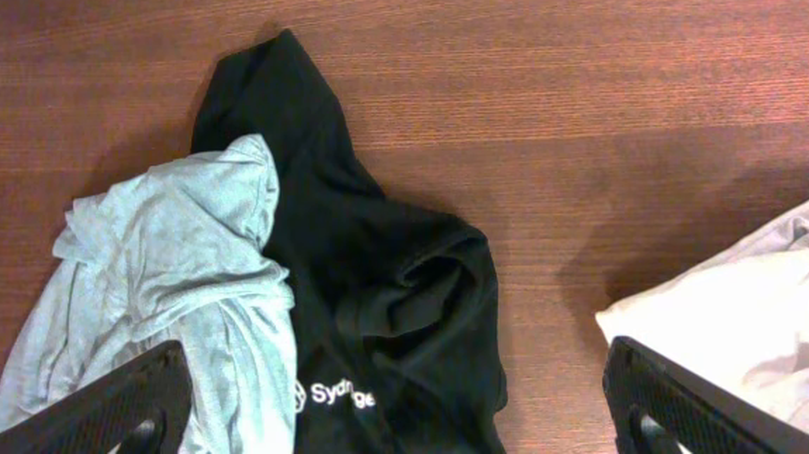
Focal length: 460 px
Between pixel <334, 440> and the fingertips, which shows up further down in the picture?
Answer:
In the picture, pixel <334, 440> appears further down.
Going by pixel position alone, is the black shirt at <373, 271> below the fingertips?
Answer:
No.
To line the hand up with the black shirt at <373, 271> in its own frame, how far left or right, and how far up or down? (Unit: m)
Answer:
The gripper should go 0.018 m left and 0.100 m down.
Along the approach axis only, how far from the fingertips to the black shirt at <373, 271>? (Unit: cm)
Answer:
About 17.6 cm.
